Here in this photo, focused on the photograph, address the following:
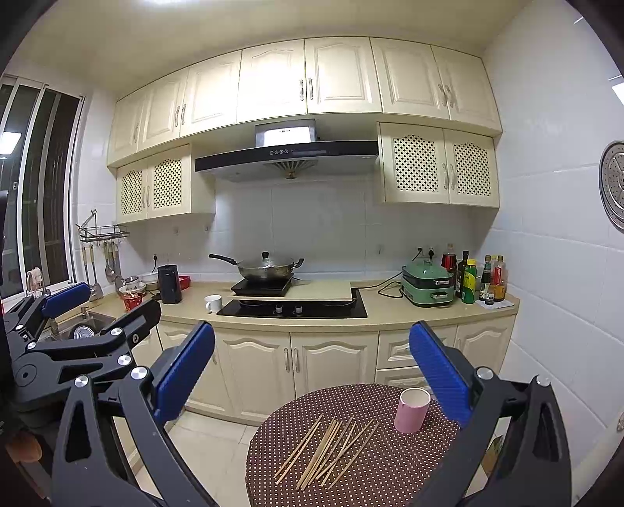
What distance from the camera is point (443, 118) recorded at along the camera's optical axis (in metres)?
0.928

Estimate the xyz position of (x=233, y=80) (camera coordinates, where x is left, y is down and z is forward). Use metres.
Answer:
(0.421, -0.935, 0.999)

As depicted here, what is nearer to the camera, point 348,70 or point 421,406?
point 421,406

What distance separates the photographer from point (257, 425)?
3.841 ft

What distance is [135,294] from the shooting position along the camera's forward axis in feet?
3.492

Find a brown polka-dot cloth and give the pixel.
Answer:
(374, 479)

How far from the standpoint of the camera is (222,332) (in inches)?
41.82

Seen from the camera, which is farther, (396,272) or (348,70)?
(396,272)

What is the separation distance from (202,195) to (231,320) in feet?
2.606

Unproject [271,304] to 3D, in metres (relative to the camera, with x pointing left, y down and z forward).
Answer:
(0.210, 0.263, 1.237)

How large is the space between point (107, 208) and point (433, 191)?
6.760 ft

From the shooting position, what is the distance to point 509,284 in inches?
39.03

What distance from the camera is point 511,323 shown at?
35.93 inches

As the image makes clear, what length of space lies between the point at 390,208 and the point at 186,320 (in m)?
1.342

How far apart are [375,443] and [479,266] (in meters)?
1.075

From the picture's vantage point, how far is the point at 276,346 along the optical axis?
104.2 centimetres

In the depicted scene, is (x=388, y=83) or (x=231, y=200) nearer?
(x=388, y=83)

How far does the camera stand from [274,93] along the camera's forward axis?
39.17 inches
